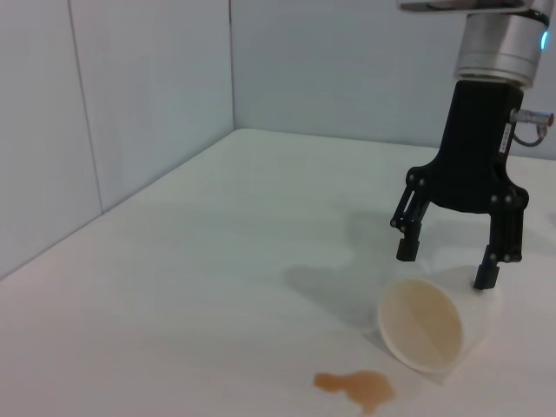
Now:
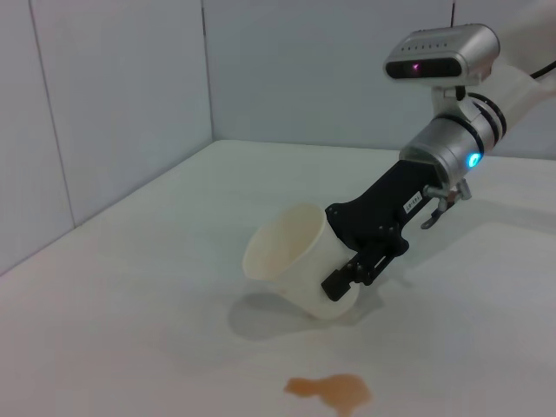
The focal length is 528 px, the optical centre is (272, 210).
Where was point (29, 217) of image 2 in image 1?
[61, 202]
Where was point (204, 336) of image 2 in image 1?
[232, 327]
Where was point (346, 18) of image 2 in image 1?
[374, 13]
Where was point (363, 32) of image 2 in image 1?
[391, 27]
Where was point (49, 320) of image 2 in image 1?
[83, 304]
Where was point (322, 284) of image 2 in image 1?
moved
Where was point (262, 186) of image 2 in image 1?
[285, 178]
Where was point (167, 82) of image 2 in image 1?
[194, 70]
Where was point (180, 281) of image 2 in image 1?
[207, 271]
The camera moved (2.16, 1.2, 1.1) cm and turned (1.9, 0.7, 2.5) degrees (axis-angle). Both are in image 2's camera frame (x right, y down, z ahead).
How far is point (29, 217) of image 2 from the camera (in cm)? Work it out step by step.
Match in image 1: (61, 202)
Lens distortion: small
With the camera's turn undone = (61, 202) rotated by (-1.9, -0.7, -2.5) degrees = (54, 229)
Shift in x = 54 − 29 = 25 px
Pixels from centre = 54 − 272 = -218 px
Depth = (focal length × move right − pixels from centre × move ahead) / shift = (528 × 2.16 − (-218) × 1.1) / 25 = (1140.48 − (-239.8)) / 25 = 1380.28 / 25 = 55.2 cm
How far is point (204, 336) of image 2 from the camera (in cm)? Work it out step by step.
Match in image 1: (232, 327)
Lens distortion: small
With the camera's turn undone = (232, 327) rotated by (-1.9, -0.7, -2.5) degrees = (231, 347)
Shift in x = 231 − 204 = 27 px
Pixels from centre = 231 − 272 = -41 px
Depth = (focal length × move right − pixels from centre × move ahead) / shift = (528 × 2.16 − (-41) × 1.1) / 27 = (1140.48 − (-45.1)) / 27 = 1185.58 / 27 = 43.9 cm
